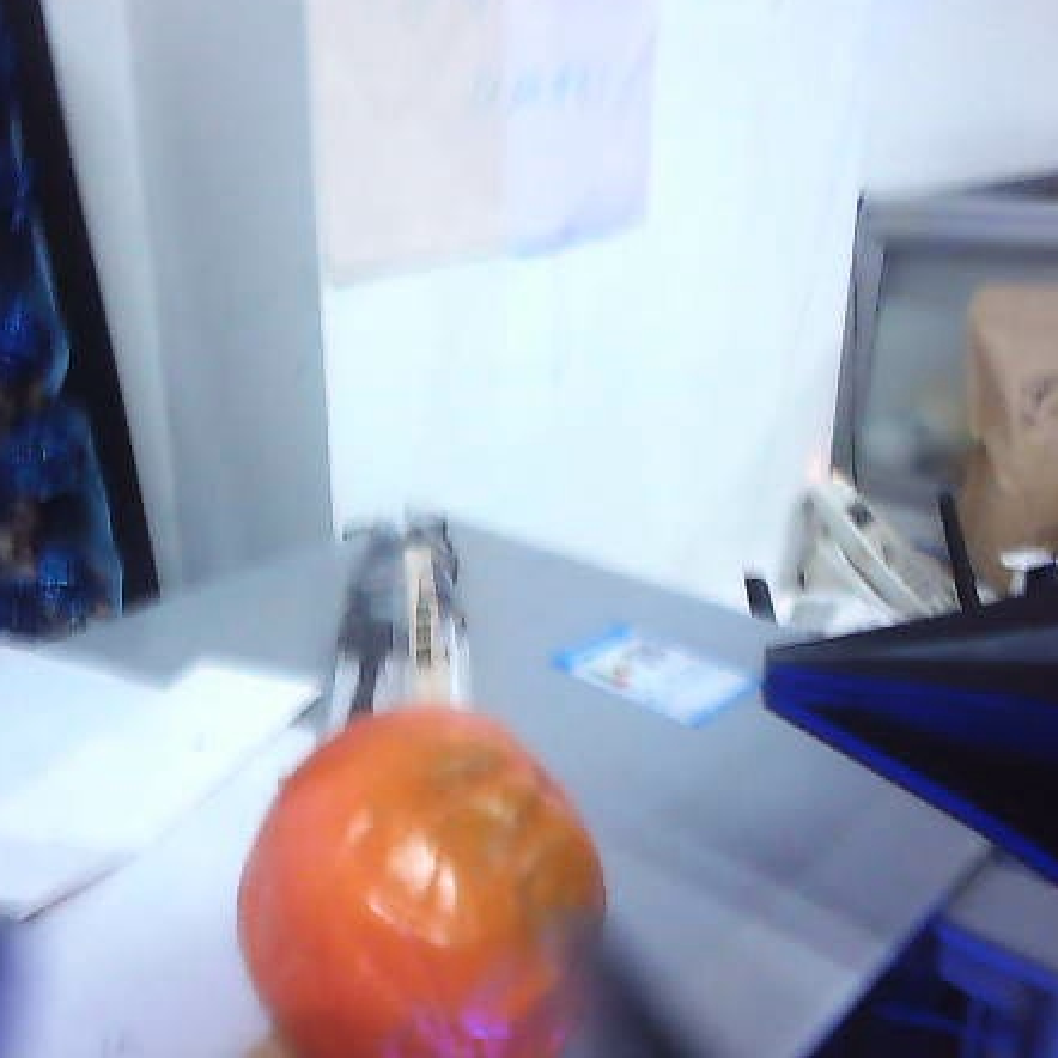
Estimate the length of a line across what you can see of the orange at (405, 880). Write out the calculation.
Real size ≈ 7.3 cm
Endpoints: (242, 880), (602, 880)
Size in pixels = 602 − 242 = 360 px
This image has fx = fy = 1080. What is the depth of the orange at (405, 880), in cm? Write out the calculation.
Distance from the camera = focal length × real size ÷ size in pixels = 1080 × 7.3 ÷ 360 = 21.9 cm
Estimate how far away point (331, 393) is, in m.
0.625
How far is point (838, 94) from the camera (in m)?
0.912
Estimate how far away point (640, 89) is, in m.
0.741
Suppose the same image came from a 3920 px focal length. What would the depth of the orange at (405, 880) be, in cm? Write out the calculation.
Distance from the camera = focal length × real size ÷ size in pixels = 3920 × 7.3 ÷ 360 = 79.5 cm
